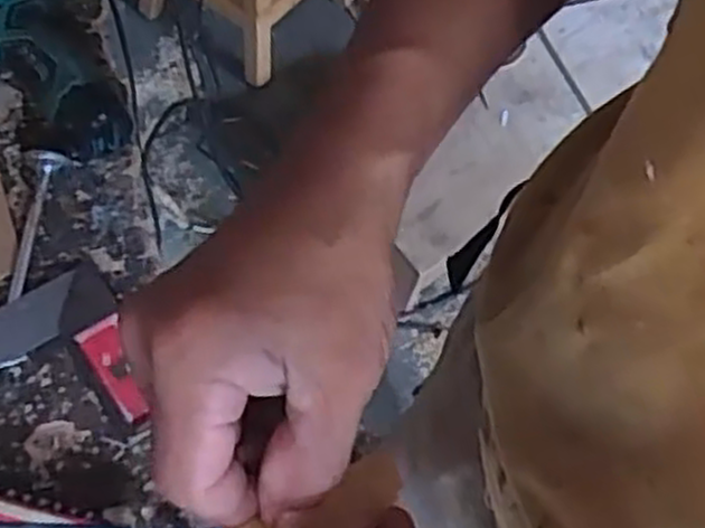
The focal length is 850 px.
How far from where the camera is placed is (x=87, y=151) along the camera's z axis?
63.4 centimetres

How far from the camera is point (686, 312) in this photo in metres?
0.245

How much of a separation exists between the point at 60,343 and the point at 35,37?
231 mm

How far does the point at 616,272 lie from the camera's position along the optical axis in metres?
0.264

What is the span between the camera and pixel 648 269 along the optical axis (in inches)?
9.92

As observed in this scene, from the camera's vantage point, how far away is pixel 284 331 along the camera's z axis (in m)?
0.246

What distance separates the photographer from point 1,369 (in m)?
0.568

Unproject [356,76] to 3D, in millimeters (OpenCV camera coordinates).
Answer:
(1, -65, 286)

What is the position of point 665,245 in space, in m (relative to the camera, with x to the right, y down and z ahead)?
(0.088, -0.006, 0.243)

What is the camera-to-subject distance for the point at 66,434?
0.564 meters

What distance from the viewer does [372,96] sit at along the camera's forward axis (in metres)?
0.279

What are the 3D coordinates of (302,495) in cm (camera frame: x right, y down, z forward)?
(-1.4, 6.3, 25.8)

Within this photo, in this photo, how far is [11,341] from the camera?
1.882 ft

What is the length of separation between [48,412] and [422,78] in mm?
392
